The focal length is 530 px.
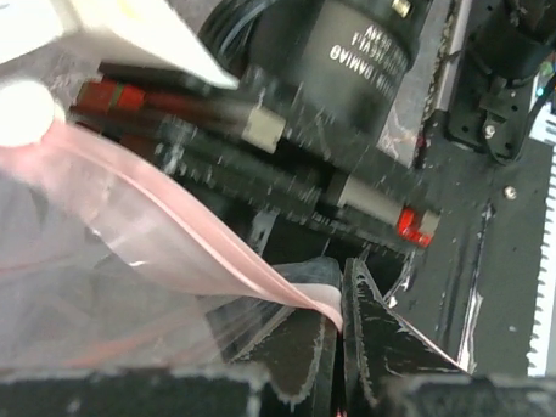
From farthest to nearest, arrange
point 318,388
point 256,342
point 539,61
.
point 539,61 > point 256,342 > point 318,388

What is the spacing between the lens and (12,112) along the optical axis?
4.52 inches

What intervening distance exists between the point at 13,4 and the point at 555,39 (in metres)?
0.37

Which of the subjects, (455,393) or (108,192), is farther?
(108,192)

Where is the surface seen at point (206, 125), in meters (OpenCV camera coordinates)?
(-0.015, -0.018, 0.117)

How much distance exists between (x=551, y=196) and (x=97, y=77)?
0.37 meters

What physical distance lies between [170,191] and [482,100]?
1.232 feet

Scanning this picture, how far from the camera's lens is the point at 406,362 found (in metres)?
0.08

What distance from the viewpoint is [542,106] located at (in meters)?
0.43

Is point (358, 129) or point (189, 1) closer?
point (358, 129)

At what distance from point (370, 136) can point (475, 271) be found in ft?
0.90

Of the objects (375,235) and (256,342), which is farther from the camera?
(375,235)

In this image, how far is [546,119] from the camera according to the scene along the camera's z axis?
443mm

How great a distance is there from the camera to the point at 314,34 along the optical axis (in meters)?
0.14

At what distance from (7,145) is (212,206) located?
0.148ft

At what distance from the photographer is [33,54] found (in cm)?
40.1

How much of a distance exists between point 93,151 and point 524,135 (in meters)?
0.40

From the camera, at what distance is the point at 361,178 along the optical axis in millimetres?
142

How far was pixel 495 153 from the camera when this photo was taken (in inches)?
16.31

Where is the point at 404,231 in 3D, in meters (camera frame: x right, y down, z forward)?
(0.040, 0.007, 0.164)

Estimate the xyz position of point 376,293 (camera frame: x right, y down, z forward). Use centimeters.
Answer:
(2.2, 1.9, 11.5)

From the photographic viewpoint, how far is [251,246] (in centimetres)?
14.0

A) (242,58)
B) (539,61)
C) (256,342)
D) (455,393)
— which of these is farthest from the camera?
(539,61)
